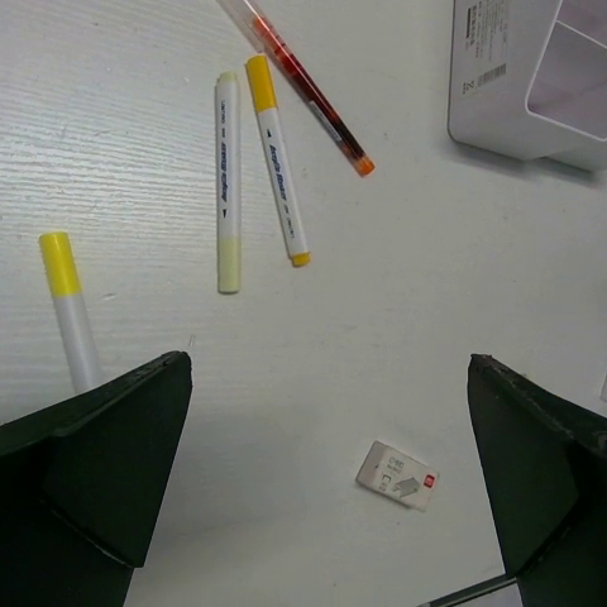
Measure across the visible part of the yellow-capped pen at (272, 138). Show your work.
Actual size ≈ 12.3 cm
Endpoints: (255, 57), (301, 266)
Size in pixels = sqrt((301 - 255)^2 + (266 - 57)^2) = 214 px
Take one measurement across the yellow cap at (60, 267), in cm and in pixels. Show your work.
Actual size ≈ 3.1 cm
Endpoints: (52, 232), (67, 295)
Size in pixels = sqrt((67 - 52)^2 + (295 - 232)^2) = 65 px
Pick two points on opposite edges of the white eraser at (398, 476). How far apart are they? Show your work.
Actual size ≈ 3.0 cm
Endpoints: (388, 498), (408, 457)
Size in pixels = sqrt((408 - 388)^2 + (498 - 457)^2) = 46 px
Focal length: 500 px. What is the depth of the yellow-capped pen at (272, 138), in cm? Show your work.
Distance = focal length * actual size / size in pixels = 500 * 12.3 / 214 = 28.7 cm
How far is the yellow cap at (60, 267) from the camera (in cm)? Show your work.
Distance = focal length * actual size / size in pixels = 500 * 3.1 / 65 = 23.8 cm
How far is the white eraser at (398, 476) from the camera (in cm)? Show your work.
Distance = focal length * actual size / size in pixels = 500 * 3.0 / 46 = 32.6 cm
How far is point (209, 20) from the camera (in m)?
0.277
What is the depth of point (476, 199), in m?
0.386
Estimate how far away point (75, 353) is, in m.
0.246
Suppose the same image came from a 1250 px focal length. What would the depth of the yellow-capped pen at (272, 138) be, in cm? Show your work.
Distance = focal length * actual size / size in pixels = 1250 * 12.3 / 214 = 71.8 cm
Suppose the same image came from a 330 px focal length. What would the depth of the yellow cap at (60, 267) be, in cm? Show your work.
Distance = focal length * actual size / size in pixels = 330 * 3.1 / 65 = 15.7 cm
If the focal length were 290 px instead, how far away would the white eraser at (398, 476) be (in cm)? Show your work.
Distance = focal length * actual size / size in pixels = 290 * 3.0 / 46 = 18.9 cm
